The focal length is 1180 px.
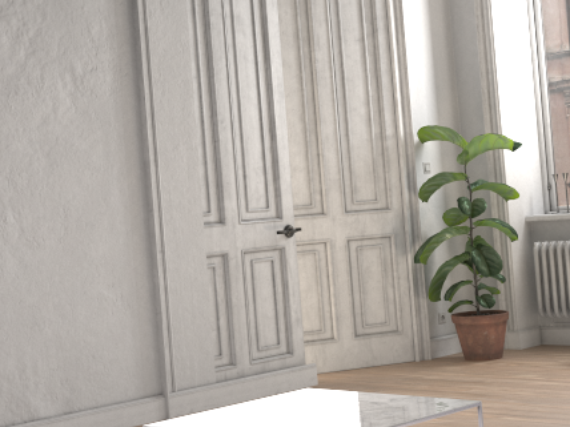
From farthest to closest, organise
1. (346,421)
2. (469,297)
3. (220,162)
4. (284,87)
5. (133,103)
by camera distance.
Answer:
(469,297) > (284,87) > (220,162) > (133,103) > (346,421)

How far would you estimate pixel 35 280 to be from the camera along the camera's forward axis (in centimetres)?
611

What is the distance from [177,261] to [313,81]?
6.29ft

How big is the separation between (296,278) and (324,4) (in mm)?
1953

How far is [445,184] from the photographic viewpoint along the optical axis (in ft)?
27.0

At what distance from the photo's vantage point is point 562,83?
8737 millimetres

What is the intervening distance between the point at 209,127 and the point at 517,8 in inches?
115

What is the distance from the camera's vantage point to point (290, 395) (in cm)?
462

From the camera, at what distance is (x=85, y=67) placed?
6.41 meters

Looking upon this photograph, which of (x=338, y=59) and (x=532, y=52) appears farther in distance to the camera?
(x=532, y=52)

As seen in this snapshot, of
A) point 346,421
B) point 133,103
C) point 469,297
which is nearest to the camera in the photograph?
point 346,421

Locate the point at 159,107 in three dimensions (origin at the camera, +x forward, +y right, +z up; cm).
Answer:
(676, -72, 61)

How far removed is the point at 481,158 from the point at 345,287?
1.48m

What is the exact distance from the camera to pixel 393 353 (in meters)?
8.22

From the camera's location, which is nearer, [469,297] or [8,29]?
[8,29]

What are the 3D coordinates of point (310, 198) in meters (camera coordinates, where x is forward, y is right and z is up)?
(8.04, 0.18, 0.10)

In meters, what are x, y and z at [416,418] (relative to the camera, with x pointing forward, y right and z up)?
(3.95, 0.43, -0.68)

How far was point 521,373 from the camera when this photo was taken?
739cm

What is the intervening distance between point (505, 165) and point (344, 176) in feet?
4.07

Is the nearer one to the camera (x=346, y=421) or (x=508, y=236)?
(x=346, y=421)

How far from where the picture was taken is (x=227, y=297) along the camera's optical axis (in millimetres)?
7103

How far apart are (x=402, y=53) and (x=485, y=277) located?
167cm

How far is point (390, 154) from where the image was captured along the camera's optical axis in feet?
27.1
